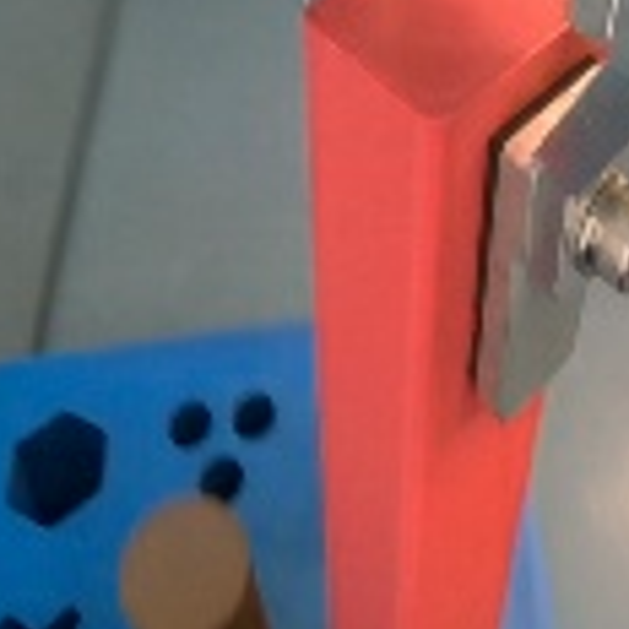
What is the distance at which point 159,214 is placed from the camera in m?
0.496

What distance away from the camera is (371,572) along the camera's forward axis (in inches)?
6.99

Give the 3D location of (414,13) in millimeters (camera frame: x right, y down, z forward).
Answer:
(14, -31, 121)

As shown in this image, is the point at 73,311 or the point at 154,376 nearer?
the point at 154,376

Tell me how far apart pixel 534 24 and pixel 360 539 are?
8.7 cm

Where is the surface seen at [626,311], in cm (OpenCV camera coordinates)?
(15.9, -0.1, 42.4)

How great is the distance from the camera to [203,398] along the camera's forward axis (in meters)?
0.360

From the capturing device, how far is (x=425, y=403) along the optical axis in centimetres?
14.3

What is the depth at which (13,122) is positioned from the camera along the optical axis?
49.6 centimetres

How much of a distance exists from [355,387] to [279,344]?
0.717 feet

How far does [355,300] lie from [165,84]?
43.8 centimetres

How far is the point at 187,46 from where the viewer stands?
0.574 meters

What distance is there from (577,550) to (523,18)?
0.273m

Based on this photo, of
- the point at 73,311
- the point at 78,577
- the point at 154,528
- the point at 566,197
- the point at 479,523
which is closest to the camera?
the point at 566,197

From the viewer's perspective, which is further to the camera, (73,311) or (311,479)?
(73,311)

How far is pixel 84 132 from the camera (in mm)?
536

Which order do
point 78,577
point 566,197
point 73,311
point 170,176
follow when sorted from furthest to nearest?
point 170,176 → point 73,311 → point 78,577 → point 566,197

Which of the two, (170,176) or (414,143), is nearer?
(414,143)

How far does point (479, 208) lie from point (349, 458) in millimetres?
51

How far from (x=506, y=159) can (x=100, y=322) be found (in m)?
0.367

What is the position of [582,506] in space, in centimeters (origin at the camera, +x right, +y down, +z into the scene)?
(12.1, 6.5, 36.9)

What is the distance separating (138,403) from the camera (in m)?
0.362

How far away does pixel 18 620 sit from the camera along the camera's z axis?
31.5cm
